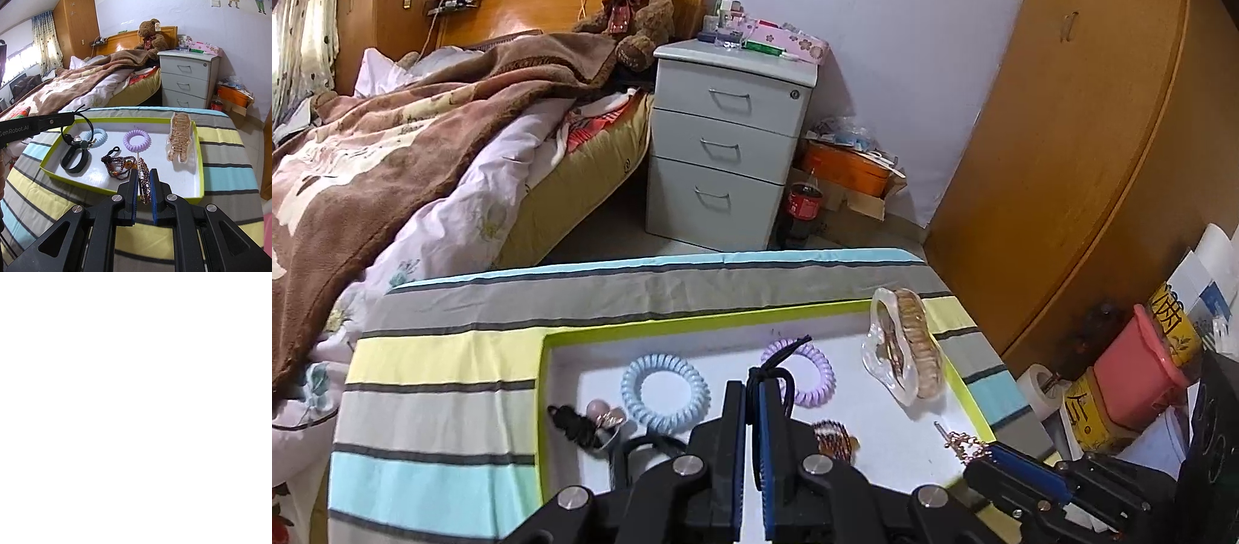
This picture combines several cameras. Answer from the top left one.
more distant of the point at 171,141 / the bed @ 81,83 - the bed @ 81,83
depth to the purple rhinestone hair clip @ 144,182 - 11.0 centimetres
the orange box @ 233,96/the point at 113,189 closer to camera - the point at 113,189
camera depth of the point at 54,181 - 20.3 centimetres
the bed @ 81,83 → the purple rhinestone hair clip @ 144,182 length - 98.6 centimetres
larger camera distance the point at 159,39 or the point at 127,120 - the point at 159,39
depth of the point at 90,130 - 30.1 centimetres
